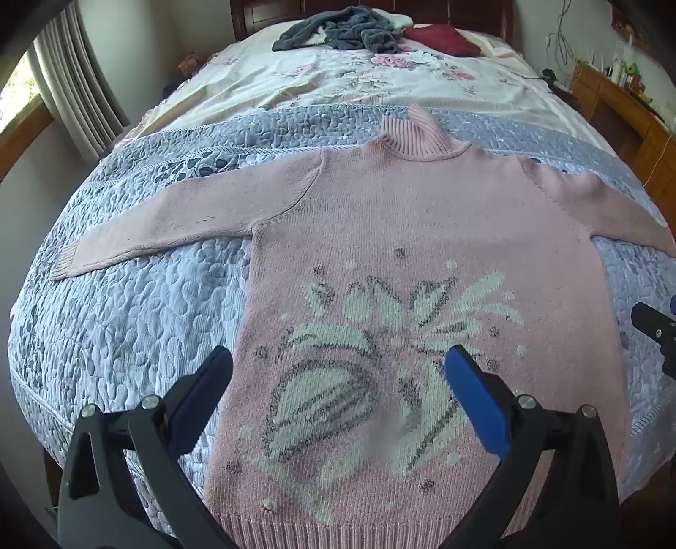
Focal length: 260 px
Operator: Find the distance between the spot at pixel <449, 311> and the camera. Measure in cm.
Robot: around 22.6 cm
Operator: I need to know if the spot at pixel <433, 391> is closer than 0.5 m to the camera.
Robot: yes
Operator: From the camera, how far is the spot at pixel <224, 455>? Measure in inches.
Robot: around 6.1 in
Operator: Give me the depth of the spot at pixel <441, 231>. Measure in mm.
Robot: around 282 mm
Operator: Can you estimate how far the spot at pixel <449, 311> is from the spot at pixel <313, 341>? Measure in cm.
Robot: around 12.7 cm
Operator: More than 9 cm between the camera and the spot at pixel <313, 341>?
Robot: yes
